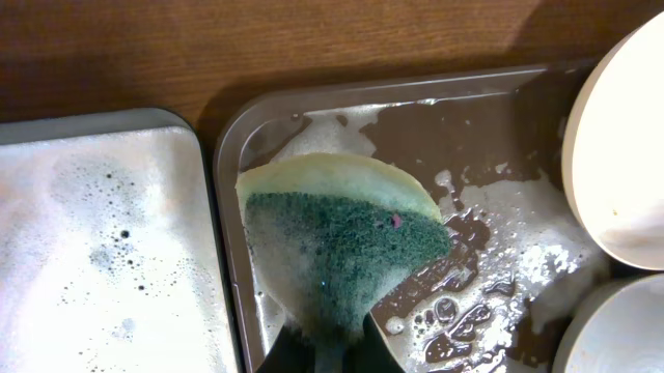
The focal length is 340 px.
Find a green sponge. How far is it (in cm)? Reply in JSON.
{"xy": [344, 229], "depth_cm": 7.6}
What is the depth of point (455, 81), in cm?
23.3
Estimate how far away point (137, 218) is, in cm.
21.4
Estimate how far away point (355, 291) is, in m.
0.075
